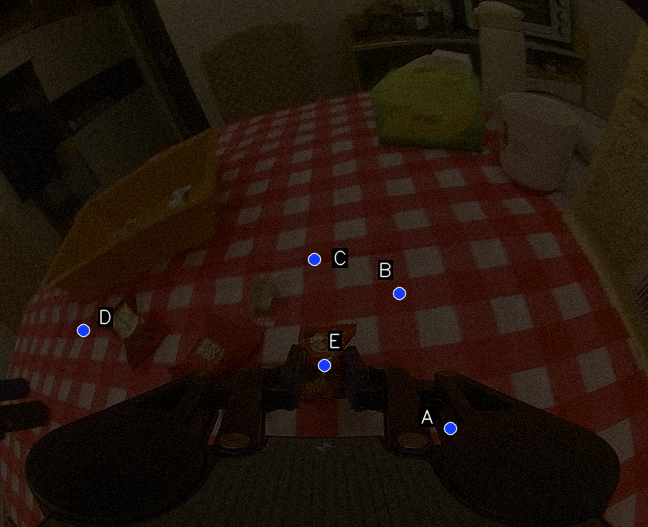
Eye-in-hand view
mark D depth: 281 millimetres
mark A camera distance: 67 millimetres
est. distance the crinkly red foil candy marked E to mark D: 331 millimetres
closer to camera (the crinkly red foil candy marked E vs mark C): the crinkly red foil candy marked E
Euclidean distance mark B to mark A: 151 millimetres
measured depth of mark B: 214 millimetres
